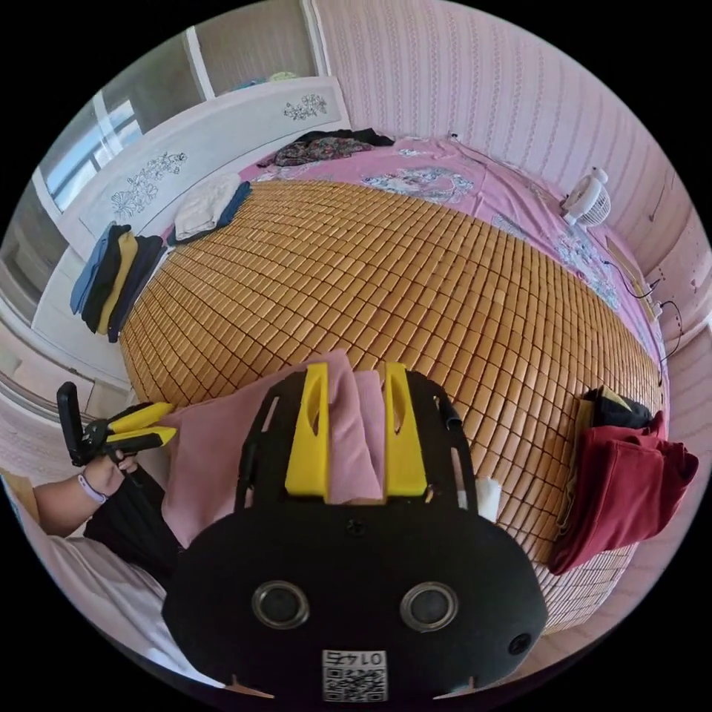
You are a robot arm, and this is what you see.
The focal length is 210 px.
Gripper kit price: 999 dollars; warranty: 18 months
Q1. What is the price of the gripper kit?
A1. 999 dollars

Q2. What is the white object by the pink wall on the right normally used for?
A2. It is a fan, used to blow air and keep people cool.

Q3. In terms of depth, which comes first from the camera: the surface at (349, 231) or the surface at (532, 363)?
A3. the surface at (532, 363)

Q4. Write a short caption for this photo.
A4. Folding clothes with hand-held grippers

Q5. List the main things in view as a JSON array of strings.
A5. ["tiled mat", "folded clothes", "pink cloth", "white fan", "floral sheet", "white headboard", "black and yellow grippers", "hand"]

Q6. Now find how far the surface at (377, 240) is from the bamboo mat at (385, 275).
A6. 4.6 inches

